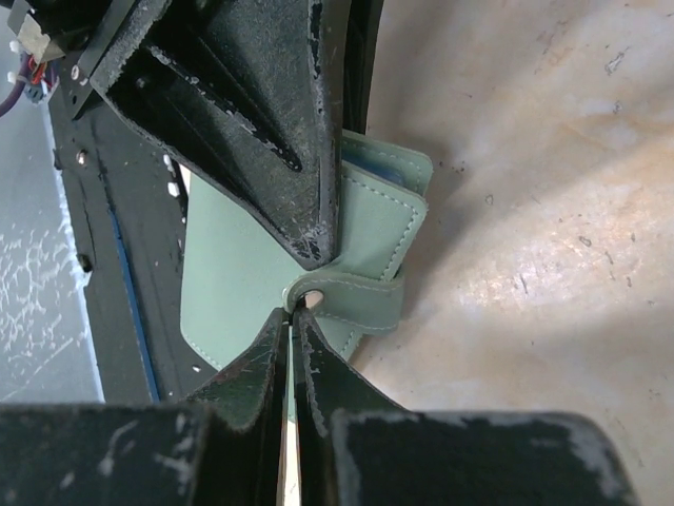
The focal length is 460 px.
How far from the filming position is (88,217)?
0.289m

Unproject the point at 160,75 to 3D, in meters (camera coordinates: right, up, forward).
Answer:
(-0.046, 0.047, 0.116)

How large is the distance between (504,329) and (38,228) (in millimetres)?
352

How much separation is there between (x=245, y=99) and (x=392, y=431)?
102 mm

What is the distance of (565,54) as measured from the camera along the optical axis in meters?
0.131

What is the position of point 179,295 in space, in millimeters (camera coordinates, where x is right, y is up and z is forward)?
(-84, -23, 236)

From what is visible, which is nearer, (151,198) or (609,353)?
(609,353)

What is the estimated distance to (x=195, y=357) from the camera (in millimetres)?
226

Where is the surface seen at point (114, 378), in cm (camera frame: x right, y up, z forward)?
(-13.5, -7.6, 26.6)

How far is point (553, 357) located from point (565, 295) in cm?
1.8

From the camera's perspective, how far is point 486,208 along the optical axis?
14.3 centimetres

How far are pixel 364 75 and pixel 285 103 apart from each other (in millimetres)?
28

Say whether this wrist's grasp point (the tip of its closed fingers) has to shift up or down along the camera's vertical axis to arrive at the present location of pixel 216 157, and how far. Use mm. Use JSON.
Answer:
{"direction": "up", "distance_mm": 49}

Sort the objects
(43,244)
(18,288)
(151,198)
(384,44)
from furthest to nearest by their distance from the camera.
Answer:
(18,288)
(43,244)
(151,198)
(384,44)

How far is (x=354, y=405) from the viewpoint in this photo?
7.6cm

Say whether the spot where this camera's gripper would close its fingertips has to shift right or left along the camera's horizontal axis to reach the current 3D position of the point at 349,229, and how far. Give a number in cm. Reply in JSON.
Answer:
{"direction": "right", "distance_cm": 1.8}

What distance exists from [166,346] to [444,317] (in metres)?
0.159

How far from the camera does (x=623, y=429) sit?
12.1 centimetres

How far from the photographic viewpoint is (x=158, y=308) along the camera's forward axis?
24.6cm

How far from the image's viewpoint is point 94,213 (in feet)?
0.937

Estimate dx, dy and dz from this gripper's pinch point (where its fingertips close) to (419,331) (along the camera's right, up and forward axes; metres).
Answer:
(0.042, -0.005, 0.007)

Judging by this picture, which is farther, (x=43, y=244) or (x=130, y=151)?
(x=43, y=244)

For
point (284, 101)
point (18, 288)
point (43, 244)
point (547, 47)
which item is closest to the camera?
point (284, 101)

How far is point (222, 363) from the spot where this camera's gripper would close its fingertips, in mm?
54

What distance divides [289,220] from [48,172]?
287mm

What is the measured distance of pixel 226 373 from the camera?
0.298 ft

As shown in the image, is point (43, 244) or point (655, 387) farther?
point (43, 244)
